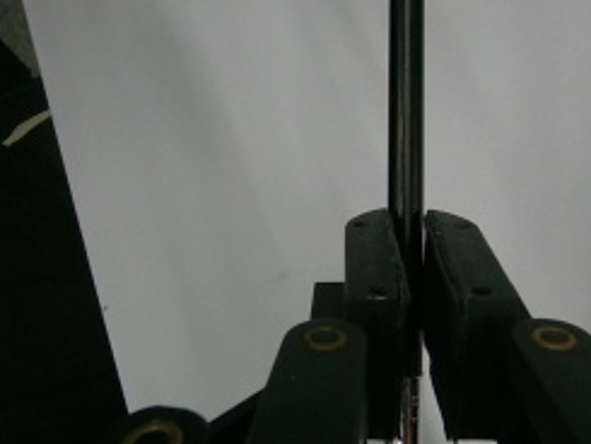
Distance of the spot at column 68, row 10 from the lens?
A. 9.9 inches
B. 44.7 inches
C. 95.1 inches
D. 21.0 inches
A
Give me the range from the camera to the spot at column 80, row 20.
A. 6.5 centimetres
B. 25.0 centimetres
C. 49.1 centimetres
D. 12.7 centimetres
B
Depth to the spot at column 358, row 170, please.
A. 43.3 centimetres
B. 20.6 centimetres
B
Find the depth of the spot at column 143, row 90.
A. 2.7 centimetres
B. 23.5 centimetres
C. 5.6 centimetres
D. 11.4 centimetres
B
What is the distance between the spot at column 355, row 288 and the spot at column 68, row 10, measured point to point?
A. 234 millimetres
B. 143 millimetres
A
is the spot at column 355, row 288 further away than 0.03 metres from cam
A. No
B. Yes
B
